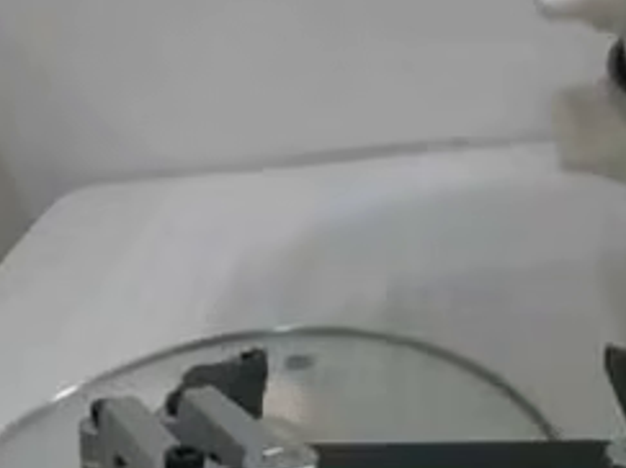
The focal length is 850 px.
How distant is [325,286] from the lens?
519 mm

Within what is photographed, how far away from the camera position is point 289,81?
2.246 feet

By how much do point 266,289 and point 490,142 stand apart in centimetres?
25.7

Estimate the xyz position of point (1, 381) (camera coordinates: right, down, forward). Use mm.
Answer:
(-168, 79, 484)

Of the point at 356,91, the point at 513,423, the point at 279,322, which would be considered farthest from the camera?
the point at 356,91

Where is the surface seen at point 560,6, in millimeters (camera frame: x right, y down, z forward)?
(88, -81, 288)

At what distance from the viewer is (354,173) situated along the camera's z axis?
672 millimetres

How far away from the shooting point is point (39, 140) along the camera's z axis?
2.383ft

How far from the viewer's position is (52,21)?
2.238ft

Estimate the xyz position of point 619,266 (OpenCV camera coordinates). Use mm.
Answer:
(181, 19, 487)

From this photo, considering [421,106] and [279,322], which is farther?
[421,106]

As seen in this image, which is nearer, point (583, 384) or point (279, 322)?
point (583, 384)

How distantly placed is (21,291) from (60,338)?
0.256ft

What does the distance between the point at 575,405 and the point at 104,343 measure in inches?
10.47

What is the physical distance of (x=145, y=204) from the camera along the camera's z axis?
2.207ft

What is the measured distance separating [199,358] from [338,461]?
11.74 inches

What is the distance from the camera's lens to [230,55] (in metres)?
0.680

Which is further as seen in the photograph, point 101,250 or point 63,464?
point 101,250

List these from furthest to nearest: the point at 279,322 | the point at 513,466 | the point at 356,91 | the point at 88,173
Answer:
the point at 88,173 → the point at 356,91 → the point at 279,322 → the point at 513,466

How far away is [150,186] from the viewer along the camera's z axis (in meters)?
0.704

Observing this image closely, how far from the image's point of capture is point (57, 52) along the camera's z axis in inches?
27.26

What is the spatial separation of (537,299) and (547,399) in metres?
0.089

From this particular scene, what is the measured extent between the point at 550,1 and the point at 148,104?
469 mm
